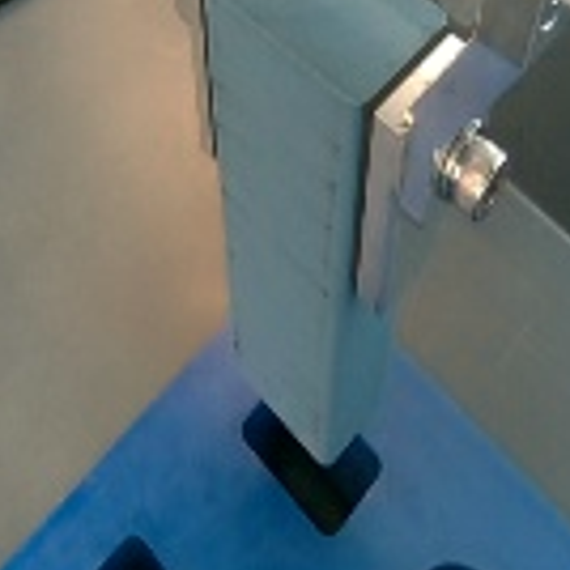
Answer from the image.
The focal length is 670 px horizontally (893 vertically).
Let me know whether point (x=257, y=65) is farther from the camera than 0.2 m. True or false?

False.

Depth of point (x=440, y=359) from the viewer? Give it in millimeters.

297 mm.

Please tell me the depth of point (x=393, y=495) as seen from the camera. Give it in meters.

0.217 m.

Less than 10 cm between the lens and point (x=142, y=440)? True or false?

False.

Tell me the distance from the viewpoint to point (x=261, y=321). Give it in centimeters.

16.8 cm.

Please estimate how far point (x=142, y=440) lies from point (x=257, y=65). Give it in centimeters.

13.1 cm.

